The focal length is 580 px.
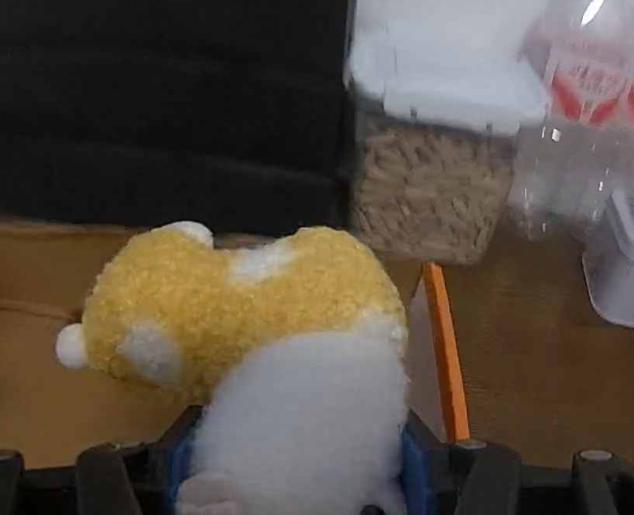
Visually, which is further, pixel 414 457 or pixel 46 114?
pixel 46 114

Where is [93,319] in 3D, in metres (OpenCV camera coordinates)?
(-0.065, 0.018, 0.158)

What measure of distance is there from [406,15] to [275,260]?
0.294m

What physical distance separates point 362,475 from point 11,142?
1.143 feet

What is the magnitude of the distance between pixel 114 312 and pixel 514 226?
341mm

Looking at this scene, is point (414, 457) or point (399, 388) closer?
point (414, 457)

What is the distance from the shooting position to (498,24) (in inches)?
14.62

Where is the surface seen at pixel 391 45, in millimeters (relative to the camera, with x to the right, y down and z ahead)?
(48, -137, 353)

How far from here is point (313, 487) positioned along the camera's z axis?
0.099 metres

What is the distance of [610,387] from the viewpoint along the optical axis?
0.311 m

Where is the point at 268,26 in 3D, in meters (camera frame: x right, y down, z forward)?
(-0.025, -0.121, 0.284)

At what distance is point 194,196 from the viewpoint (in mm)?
358

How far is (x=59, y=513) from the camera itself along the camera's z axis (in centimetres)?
8.3

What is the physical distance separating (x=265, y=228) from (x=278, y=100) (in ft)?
0.288

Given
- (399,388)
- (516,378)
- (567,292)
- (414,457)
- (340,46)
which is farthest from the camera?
(567,292)

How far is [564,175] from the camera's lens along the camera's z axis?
38.2cm

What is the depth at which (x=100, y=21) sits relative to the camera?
29.4 centimetres

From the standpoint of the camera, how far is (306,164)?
0.336 m

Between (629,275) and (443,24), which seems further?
(443,24)

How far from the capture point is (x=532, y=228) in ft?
1.391

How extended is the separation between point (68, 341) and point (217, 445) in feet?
0.263

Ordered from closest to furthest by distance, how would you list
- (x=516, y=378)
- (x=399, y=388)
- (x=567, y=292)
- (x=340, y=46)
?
(x=399, y=388) → (x=340, y=46) → (x=516, y=378) → (x=567, y=292)

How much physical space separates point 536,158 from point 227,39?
22.2 cm
